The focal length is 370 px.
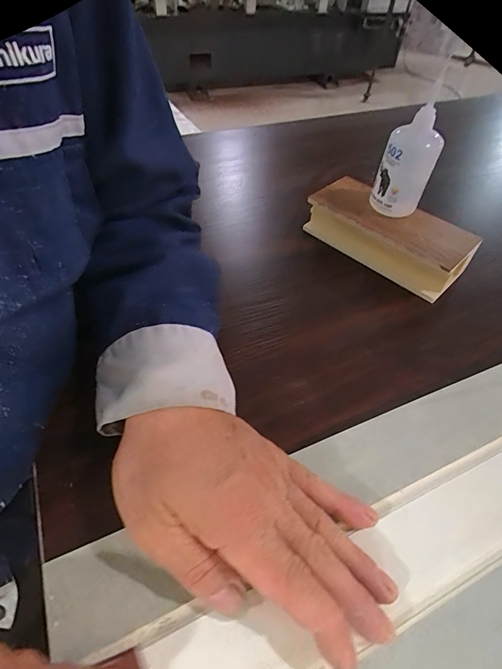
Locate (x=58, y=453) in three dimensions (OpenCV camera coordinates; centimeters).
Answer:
(-12.7, 7.9, 24.7)

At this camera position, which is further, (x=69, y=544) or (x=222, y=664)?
(x=69, y=544)

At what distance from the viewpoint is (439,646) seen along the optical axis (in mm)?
195

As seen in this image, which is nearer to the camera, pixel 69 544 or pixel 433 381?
pixel 69 544

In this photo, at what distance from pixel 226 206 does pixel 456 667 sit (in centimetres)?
95.7

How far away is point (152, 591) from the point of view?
203 mm

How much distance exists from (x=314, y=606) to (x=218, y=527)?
2.23 inches

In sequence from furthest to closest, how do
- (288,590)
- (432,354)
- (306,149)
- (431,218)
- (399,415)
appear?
(306,149) → (431,218) → (432,354) → (399,415) → (288,590)

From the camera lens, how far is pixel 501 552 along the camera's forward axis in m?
0.228

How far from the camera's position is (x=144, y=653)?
18.6cm

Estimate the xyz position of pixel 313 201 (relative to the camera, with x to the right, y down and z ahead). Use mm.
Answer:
(66, -141, 396)

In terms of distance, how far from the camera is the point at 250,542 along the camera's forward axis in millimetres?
175

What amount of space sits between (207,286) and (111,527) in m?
0.168

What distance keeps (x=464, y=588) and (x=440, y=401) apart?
0.125 meters

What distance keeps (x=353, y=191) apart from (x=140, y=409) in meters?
0.340

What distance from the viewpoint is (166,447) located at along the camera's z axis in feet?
0.631

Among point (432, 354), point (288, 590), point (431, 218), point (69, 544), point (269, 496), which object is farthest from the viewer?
point (431, 218)

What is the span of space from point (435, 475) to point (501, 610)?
0.249 ft

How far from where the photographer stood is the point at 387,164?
1.143 feet

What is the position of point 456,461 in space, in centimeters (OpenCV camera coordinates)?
(14.4, 8.9, 26.2)

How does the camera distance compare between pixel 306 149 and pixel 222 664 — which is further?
pixel 306 149

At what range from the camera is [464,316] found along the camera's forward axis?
1.165 ft

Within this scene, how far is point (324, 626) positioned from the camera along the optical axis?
171mm
